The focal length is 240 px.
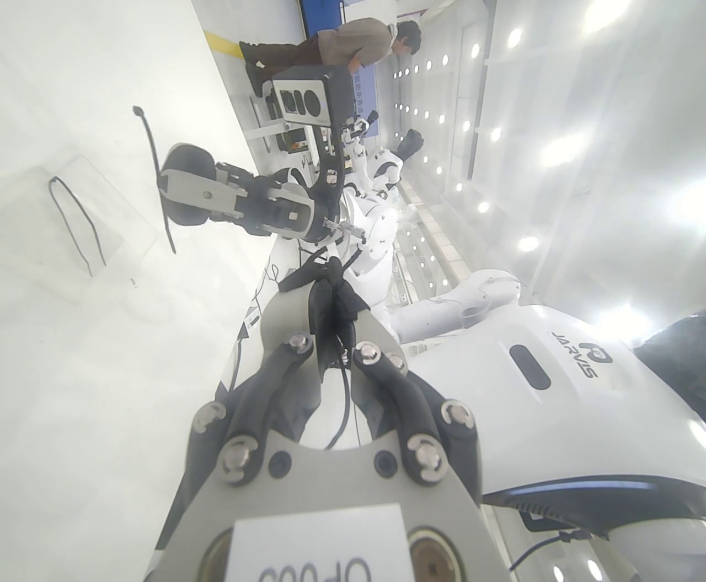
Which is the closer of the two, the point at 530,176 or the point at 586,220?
the point at 586,220

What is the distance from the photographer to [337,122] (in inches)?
7.86

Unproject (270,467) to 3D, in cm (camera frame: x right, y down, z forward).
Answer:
(-1.7, 4.3, 6.0)

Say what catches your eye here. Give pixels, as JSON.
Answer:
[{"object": "zip tie", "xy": [152, 143]}, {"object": "clear sheet", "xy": [119, 231]}]

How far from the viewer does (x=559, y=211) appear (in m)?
3.778

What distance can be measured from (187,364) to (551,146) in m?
5.289

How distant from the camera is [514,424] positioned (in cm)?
31.8

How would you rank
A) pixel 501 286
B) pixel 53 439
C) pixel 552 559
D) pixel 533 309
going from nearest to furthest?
pixel 53 439, pixel 533 309, pixel 501 286, pixel 552 559

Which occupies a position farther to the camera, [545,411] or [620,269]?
[620,269]

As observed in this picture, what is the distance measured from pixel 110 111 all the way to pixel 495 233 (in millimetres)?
5868

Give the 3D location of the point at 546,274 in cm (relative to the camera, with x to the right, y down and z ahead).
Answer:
(348.4, -24.1, 414.2)

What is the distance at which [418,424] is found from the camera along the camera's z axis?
6.5 centimetres

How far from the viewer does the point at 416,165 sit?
6.551 meters

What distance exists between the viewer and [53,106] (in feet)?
0.778

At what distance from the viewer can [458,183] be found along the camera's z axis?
5.749 meters

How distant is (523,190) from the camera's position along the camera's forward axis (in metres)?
4.265

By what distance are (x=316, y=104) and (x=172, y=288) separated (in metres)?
0.302

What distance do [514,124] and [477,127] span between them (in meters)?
0.943
